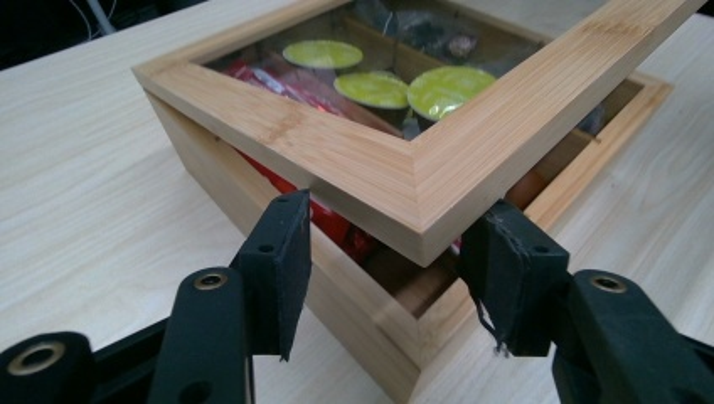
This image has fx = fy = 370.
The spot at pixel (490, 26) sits 0.26 m from the camera.
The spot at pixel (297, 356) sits 0.19 m from the camera.
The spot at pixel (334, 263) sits 0.14 m from the camera.
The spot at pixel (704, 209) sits 0.25 m from the camera.
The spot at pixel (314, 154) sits 0.11 m from the camera.
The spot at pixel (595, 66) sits 0.13 m from the camera.
